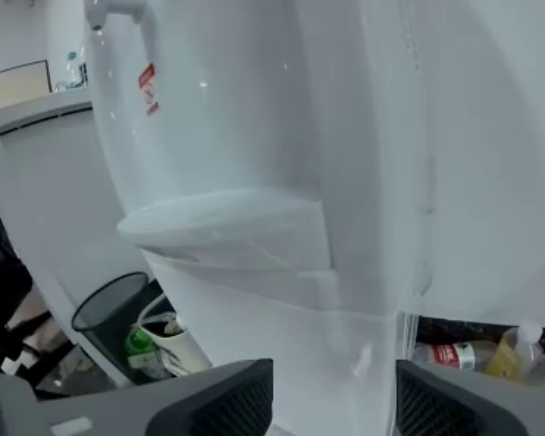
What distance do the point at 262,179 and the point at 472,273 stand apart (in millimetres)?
385

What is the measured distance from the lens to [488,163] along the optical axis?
0.215 meters

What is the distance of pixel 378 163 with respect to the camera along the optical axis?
0.070 m

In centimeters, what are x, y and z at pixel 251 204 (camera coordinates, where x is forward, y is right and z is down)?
(11.7, -1.1, -0.7)

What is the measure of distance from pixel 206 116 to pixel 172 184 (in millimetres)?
74

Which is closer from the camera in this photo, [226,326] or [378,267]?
[378,267]

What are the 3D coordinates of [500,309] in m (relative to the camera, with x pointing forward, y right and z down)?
(0.250, 0.413, 0.162)

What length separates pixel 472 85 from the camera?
0.199 metres

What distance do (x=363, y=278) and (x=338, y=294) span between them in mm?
17

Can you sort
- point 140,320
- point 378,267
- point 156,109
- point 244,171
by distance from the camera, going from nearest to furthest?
point 378,267, point 244,171, point 156,109, point 140,320

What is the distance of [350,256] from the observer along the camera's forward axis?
3.43 inches

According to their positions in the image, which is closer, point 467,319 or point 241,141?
point 241,141

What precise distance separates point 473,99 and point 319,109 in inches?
11.85

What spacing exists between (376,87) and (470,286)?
0.410 m

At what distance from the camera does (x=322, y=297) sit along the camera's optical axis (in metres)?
0.106

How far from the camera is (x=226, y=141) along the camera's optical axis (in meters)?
0.133

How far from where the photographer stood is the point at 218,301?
0.609 feet

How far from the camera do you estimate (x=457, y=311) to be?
0.304 m

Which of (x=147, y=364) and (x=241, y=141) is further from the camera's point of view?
(x=147, y=364)

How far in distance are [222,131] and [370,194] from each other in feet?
0.318

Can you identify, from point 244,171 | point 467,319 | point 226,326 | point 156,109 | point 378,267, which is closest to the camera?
point 378,267

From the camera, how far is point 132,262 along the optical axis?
0.660 metres

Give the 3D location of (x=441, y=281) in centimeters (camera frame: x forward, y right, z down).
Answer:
(30.5, 29.4, 10.8)
